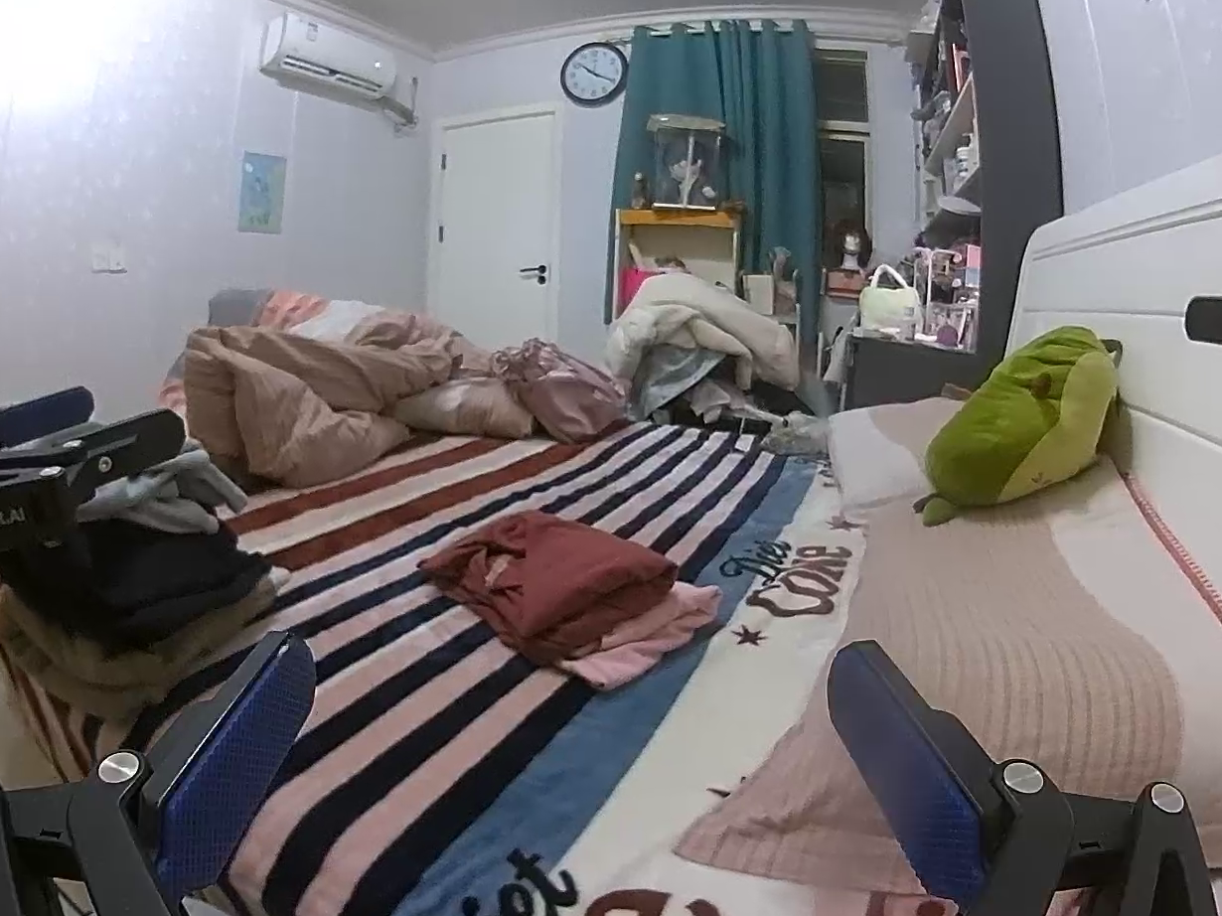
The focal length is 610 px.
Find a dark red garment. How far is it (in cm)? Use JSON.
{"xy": [549, 582], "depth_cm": 56.8}
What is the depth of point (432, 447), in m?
1.278
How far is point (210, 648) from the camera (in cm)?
50.6
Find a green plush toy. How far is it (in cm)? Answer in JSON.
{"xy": [1024, 434], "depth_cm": 59.3}
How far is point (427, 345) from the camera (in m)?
1.406
